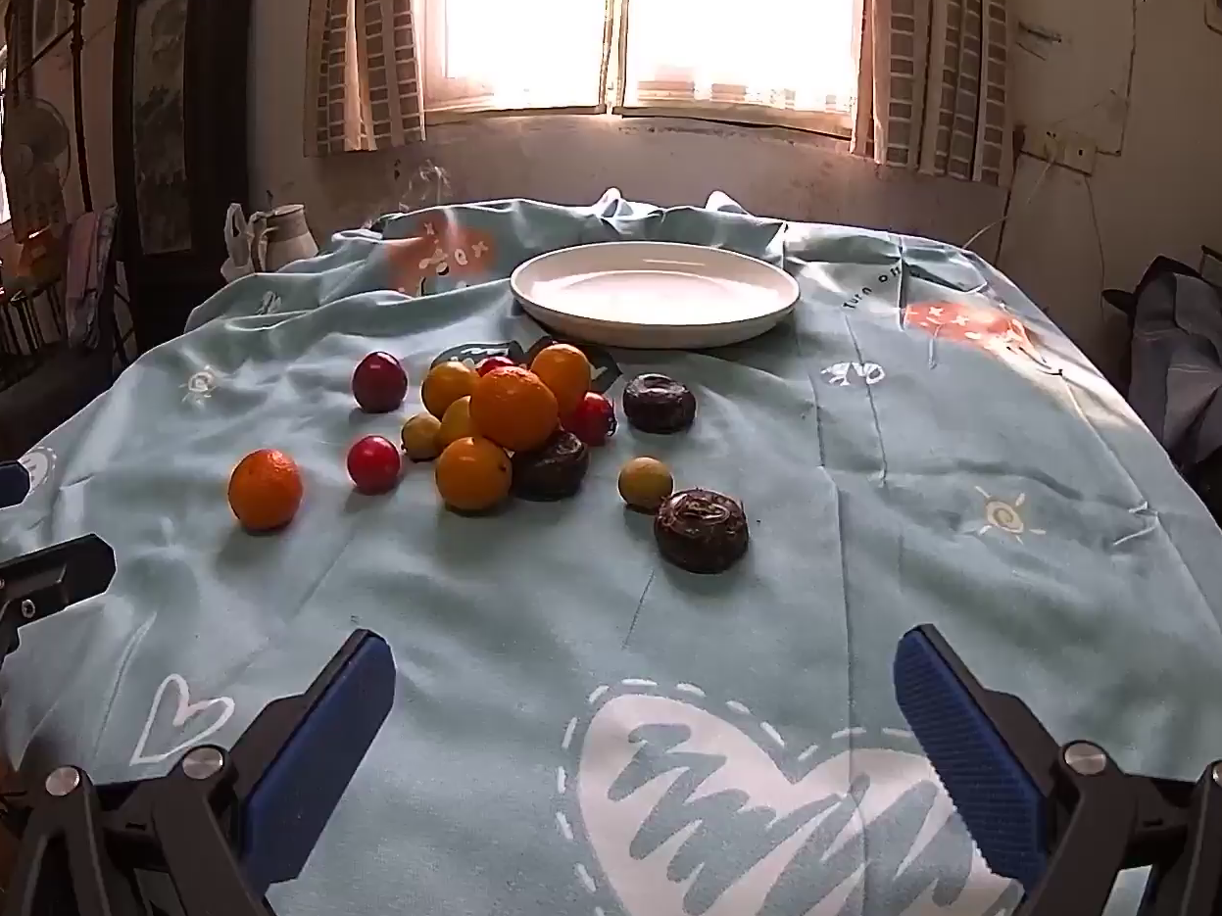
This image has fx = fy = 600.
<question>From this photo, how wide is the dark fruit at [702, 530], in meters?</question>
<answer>Around 0.043 meters across.</answer>
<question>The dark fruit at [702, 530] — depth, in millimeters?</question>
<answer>That's 266 millimeters.</answer>
